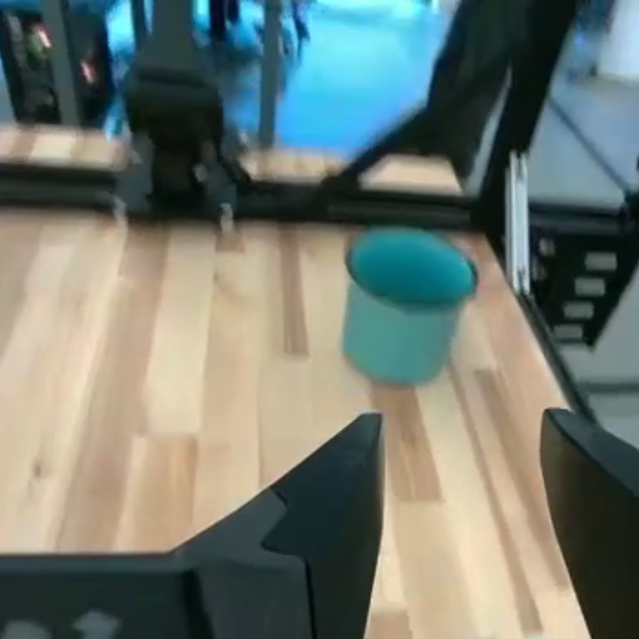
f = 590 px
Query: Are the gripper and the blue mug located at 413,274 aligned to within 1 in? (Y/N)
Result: N
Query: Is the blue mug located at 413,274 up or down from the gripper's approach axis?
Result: down
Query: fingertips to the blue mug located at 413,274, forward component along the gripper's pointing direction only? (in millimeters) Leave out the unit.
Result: 421
